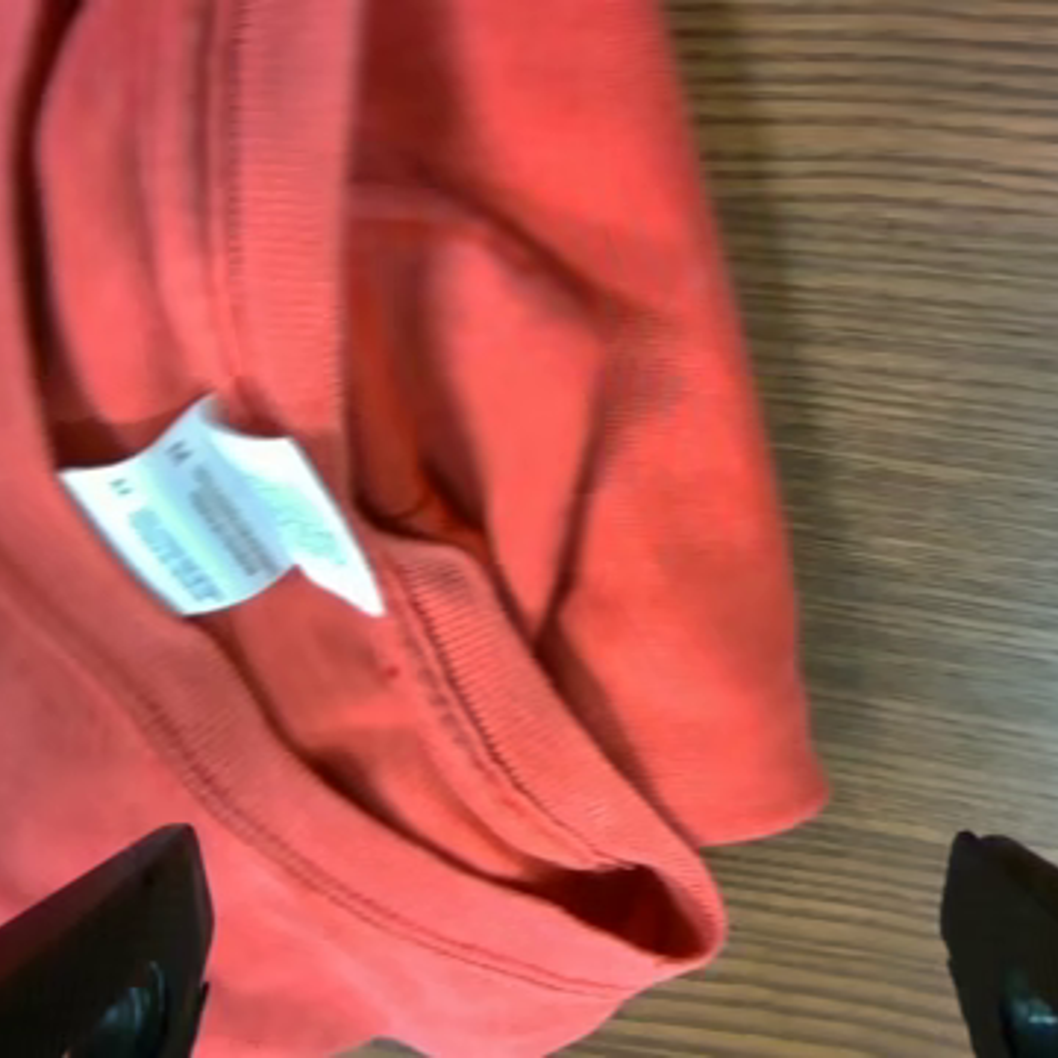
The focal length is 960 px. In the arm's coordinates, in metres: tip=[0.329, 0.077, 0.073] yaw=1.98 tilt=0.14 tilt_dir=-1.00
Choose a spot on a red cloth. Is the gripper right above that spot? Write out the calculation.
Red cloth: at (48, 218)
Spot straight below the gripper: (652, 583)
Error right in the picture ~ -0.078 m
Error up in the picture ~ 0.054 m
Picture right, in the arm's axes = (cos(yaw), sin(yaw)) = (cos(1.98), sin(1.98)) = (-0.398, 0.917)
Picture up, in the arm's axes = (-sin(yaw), cos(yaw)) = (-0.917, -0.398)
Move = error right * picture right + error up * picture up = -0.078 * (-0.398, 0.917) + 0.054 * (-0.917, -0.398) = (-0.018, -0.093) m
Goal = tip + move = (0.329, 0.077) + (-0.018, -0.093) = (0.311, -0.016) m
Distance to move = sqrt((-0.018)**2 + (-0.093)**2) = 0.095 m
Lined up (within 0.02 m)? 0.095 >= 0.02, so no
